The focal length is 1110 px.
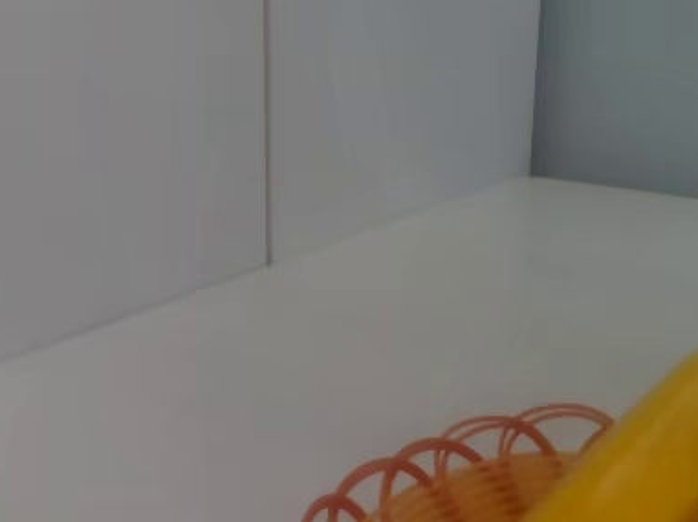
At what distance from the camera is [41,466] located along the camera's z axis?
45.8 centimetres

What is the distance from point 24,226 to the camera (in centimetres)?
56.0

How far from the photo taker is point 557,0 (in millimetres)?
988

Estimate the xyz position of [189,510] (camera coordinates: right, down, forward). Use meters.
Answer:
(-0.061, 0.095, 0.425)

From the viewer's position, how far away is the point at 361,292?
690 mm

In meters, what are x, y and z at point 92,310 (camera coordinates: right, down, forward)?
(-0.142, 0.027, 0.611)

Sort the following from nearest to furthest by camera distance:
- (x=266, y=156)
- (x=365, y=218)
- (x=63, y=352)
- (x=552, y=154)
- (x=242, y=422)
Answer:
1. (x=242, y=422)
2. (x=63, y=352)
3. (x=266, y=156)
4. (x=365, y=218)
5. (x=552, y=154)

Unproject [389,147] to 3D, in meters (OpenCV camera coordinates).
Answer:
(0.030, -0.084, 0.827)

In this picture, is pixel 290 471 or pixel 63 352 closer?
pixel 290 471

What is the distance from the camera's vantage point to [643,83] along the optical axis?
959 mm

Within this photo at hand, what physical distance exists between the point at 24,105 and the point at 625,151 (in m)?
0.59

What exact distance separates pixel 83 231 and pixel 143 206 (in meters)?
0.05

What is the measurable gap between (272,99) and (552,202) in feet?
1.02

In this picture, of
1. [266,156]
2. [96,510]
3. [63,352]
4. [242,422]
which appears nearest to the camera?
[96,510]

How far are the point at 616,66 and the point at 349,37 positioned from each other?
0.31 m

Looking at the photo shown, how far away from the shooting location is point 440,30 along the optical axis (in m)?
0.85

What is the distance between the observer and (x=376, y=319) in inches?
25.22

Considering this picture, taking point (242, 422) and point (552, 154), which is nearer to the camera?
point (242, 422)

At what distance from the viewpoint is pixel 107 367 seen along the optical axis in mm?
564

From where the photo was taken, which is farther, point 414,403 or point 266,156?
point 266,156

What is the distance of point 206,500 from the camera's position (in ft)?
1.42

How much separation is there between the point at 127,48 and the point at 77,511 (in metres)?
0.27

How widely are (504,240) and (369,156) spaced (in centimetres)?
11.5
